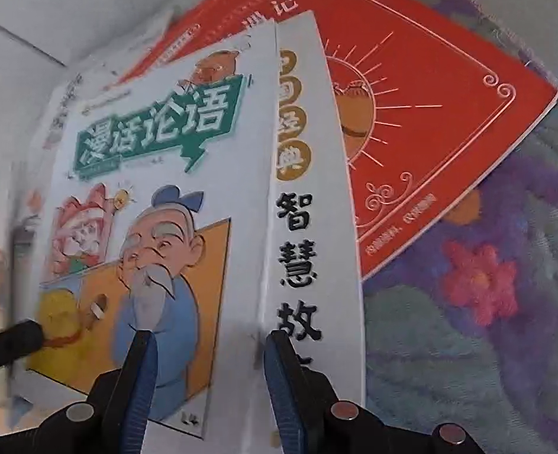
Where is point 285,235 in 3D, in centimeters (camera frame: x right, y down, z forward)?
(0.2, 0.3, 13.8)

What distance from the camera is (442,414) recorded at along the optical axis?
0.096 metres

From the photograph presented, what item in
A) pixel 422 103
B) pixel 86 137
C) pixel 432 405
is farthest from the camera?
pixel 86 137

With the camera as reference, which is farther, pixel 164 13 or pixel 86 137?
pixel 164 13

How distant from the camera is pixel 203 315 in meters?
0.139

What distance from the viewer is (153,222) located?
166 millimetres

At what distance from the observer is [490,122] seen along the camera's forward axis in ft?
0.374

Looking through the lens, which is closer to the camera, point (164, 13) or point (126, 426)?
point (126, 426)

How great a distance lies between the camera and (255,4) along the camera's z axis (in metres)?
0.199

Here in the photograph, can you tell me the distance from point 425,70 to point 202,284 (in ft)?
0.422

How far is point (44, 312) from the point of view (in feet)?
0.595

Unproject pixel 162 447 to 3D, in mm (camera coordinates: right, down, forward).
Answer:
(-46, 94, 128)

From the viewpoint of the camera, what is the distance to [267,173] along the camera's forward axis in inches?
5.85

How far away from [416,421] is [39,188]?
30.0cm

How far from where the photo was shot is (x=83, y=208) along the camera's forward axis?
0.632 feet

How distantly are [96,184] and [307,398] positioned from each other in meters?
0.173

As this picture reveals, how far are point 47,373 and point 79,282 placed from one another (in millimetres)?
60

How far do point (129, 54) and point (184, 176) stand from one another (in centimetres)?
18.6

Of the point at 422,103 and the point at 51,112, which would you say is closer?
the point at 422,103

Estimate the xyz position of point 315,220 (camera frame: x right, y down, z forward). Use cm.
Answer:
(1.4, -0.2, 13.5)

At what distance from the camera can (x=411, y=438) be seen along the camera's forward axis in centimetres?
7.2

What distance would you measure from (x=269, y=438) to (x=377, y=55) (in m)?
0.162

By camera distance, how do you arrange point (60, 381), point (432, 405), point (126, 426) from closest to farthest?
point (126, 426) < point (432, 405) < point (60, 381)
